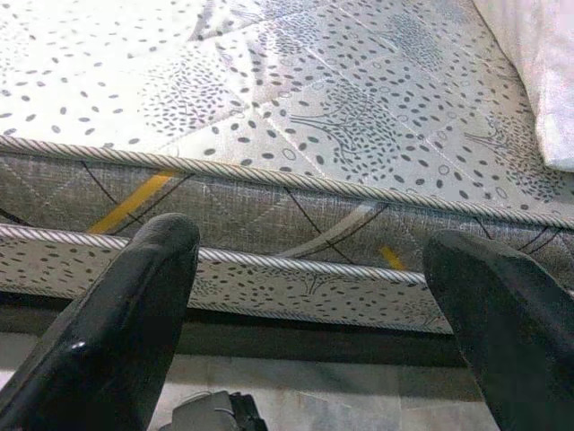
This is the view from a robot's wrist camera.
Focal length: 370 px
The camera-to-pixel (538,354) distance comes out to 6.1 cm.
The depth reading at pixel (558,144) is 26.5 cm.
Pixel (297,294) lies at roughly 34.4 cm from the camera.
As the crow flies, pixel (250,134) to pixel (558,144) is 22.6 cm.
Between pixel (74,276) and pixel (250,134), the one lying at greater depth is pixel (74,276).
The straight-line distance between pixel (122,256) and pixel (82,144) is 21.7 cm.
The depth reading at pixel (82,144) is 25.1 cm.
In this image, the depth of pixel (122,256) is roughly 7.3 cm.
